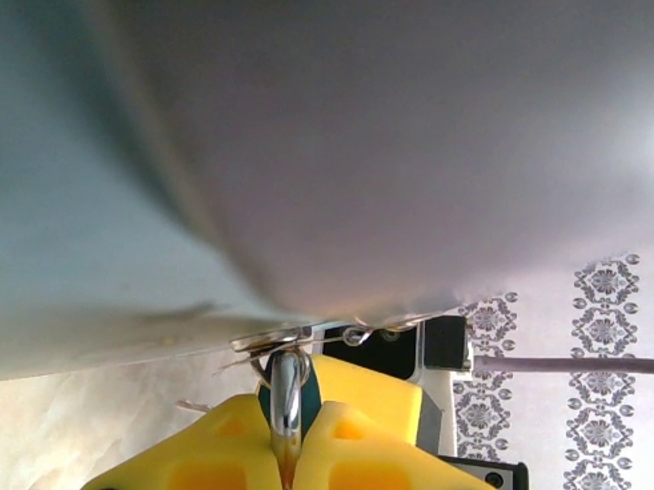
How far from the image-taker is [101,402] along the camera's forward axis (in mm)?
178

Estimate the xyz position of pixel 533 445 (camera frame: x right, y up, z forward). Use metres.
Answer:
(0.246, -0.240, 0.644)

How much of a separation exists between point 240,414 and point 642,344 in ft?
2.240

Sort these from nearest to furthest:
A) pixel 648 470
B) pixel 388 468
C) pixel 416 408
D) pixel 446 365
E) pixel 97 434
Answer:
pixel 388 468
pixel 416 408
pixel 97 434
pixel 446 365
pixel 648 470

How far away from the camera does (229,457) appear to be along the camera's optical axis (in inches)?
2.83

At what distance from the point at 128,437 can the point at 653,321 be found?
641 mm

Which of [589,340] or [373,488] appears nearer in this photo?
[373,488]

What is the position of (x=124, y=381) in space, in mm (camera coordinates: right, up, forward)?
(-77, -52, 192)

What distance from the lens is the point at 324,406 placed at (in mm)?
88

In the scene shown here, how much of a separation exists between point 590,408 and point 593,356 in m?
0.061

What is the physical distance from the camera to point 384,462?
0.073 meters

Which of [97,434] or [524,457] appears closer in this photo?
[97,434]

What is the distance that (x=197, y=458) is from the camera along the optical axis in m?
0.071

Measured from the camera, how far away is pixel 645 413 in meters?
0.633

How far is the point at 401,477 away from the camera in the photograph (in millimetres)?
71

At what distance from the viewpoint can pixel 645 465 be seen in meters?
0.627

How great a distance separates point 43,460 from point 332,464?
0.120 meters

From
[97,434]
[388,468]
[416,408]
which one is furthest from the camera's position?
[97,434]

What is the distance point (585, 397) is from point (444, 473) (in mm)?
661

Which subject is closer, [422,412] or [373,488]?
[373,488]

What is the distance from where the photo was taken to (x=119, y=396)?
0.190 metres

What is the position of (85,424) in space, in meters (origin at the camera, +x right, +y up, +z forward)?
(-0.081, -0.060, 0.169)
